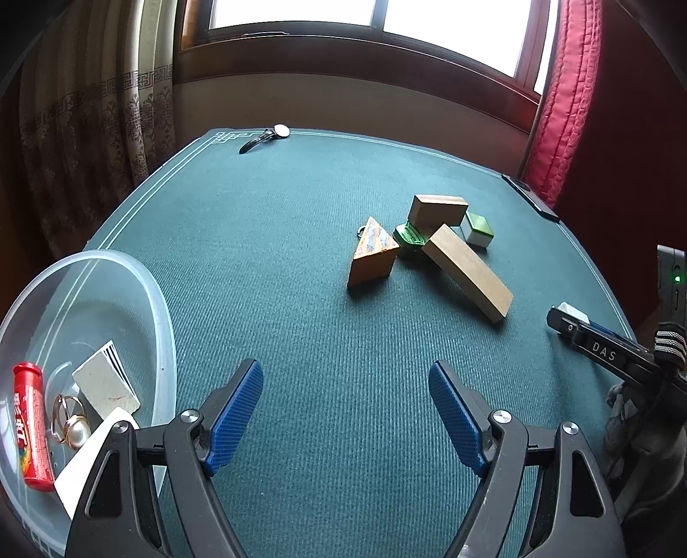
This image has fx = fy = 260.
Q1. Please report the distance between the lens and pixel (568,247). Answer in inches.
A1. 13.5

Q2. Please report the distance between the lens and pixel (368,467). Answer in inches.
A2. 4.6

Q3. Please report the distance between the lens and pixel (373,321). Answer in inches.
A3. 7.1

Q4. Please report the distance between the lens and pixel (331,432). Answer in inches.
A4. 5.1

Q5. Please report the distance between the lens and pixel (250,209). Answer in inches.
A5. 9.8

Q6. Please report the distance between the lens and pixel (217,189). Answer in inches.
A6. 10.7

